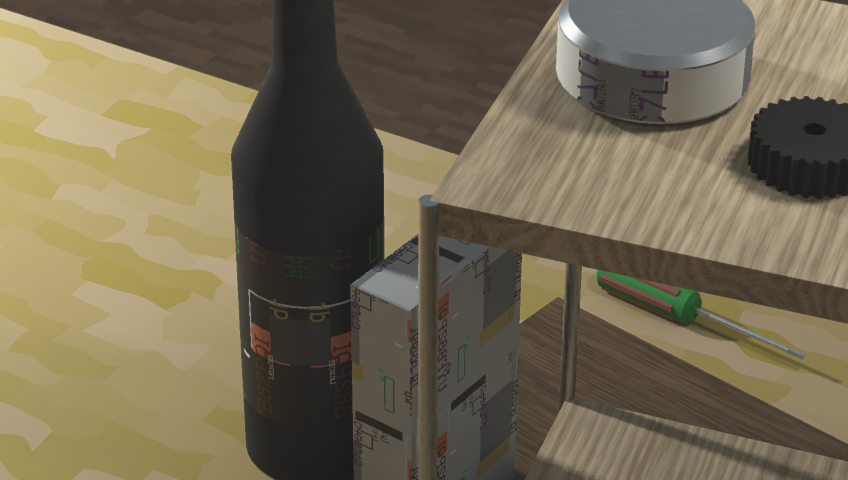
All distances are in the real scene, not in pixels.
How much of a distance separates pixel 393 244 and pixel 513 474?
0.229 meters

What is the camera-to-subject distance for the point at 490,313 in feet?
3.775

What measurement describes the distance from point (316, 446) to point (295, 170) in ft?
0.557

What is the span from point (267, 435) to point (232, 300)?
6.45 inches

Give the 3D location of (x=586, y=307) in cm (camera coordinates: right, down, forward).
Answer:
(9.5, 4.0, 136.7)

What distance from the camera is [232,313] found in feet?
4.466

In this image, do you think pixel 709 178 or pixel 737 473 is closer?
pixel 709 178

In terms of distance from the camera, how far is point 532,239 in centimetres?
94.0

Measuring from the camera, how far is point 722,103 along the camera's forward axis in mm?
994

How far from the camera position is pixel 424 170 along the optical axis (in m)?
1.487

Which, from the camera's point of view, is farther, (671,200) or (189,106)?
(189,106)

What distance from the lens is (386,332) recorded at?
1103 millimetres

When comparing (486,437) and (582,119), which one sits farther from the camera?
(486,437)

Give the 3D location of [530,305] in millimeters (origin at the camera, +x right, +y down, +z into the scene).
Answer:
(63, 39, 1369)

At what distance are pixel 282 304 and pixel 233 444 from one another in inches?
5.03

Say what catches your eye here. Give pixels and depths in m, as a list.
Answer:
- box (463, 363): 1.146 m
- gear (801, 147): 0.950 m

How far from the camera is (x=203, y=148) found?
1.507m

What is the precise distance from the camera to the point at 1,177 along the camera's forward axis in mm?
1478
